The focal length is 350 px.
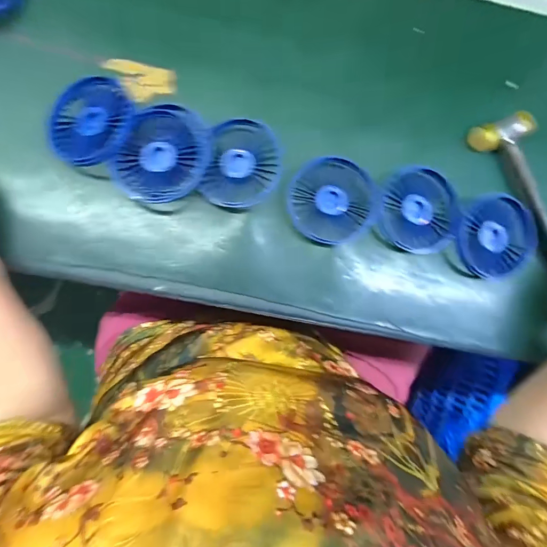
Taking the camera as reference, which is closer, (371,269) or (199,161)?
(199,161)

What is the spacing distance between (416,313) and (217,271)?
0.206m

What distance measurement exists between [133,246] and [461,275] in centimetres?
34.5

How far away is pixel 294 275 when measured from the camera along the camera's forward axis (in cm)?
35.9

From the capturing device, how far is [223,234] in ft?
1.132

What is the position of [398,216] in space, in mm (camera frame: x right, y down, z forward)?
(130, -60, 370)

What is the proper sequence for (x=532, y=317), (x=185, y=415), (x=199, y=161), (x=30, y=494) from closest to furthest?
(x=30, y=494) < (x=185, y=415) < (x=199, y=161) < (x=532, y=317)

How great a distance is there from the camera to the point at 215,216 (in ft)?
1.143

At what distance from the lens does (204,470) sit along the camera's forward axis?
0.655ft

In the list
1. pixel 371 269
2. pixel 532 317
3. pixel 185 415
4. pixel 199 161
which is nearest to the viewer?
pixel 185 415

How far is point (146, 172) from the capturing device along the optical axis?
1.044ft

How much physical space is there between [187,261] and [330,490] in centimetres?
21.8

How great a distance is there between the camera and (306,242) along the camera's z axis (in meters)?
0.358

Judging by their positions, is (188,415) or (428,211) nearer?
(188,415)

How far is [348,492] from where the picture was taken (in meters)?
0.212

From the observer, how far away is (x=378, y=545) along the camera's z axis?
0.616ft

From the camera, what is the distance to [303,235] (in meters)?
0.355

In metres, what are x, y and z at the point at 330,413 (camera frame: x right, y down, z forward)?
(0.043, 0.106, 0.270)

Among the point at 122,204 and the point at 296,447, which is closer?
the point at 296,447

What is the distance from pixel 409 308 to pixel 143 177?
29.2cm

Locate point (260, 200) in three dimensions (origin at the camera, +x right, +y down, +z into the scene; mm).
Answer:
(-13, -73, 342)

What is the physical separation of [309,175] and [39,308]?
0.880 metres

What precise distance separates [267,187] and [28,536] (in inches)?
11.75
